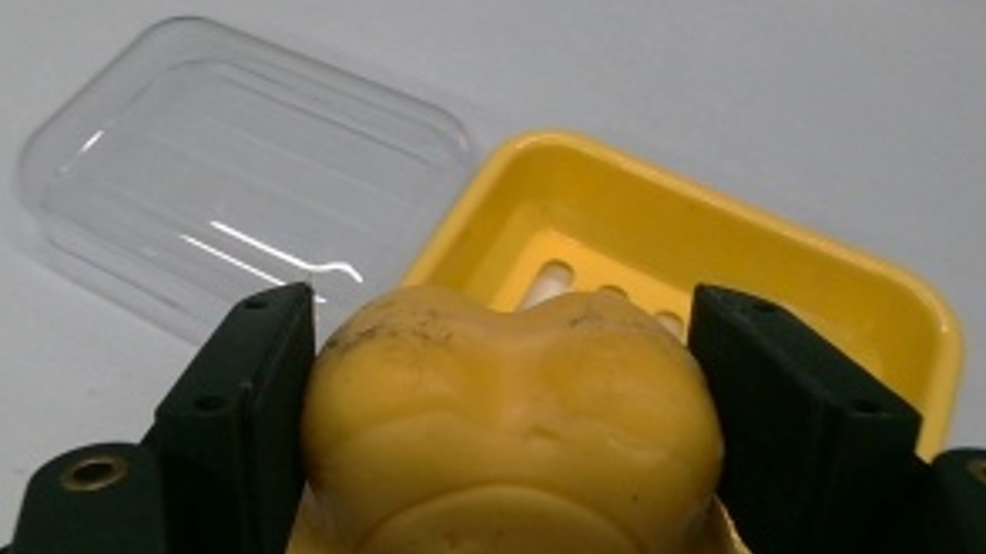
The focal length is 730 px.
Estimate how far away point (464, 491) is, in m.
0.077
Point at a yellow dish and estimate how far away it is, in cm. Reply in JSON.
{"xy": [705, 256], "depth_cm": 20.6}
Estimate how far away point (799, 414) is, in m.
0.075
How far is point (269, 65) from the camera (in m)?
0.272
